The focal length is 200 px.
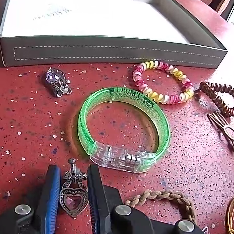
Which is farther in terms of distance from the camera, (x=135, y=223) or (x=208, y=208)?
(x=208, y=208)

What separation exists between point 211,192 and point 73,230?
0.12 meters

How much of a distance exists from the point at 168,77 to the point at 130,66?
0.153 ft

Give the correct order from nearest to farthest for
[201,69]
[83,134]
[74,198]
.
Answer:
[74,198] → [83,134] → [201,69]

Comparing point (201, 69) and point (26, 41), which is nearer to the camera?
point (26, 41)

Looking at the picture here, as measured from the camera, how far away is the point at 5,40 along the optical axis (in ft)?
0.50

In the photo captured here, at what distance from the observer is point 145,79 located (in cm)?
21.7

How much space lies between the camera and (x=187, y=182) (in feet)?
0.51

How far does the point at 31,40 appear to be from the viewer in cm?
16.2

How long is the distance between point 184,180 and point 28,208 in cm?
12.6

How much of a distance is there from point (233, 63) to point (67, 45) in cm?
30.5

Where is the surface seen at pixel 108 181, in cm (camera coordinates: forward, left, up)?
(13.9, 0.5, -4.5)

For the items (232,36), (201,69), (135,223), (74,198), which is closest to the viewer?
(135,223)

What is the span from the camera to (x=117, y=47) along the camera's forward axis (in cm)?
19.9

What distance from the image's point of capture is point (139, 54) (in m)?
0.22

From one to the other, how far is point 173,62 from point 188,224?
20.9 centimetres

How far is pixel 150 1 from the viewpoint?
1.240 feet

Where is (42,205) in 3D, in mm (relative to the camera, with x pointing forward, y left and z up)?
(74, 29, -37)

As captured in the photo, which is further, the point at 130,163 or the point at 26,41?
the point at 26,41

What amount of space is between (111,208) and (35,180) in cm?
6.7

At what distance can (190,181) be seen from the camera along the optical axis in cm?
15.7

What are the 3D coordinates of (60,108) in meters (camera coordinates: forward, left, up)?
(0.165, 0.047, 0.007)

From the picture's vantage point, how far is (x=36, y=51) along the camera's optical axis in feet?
0.57
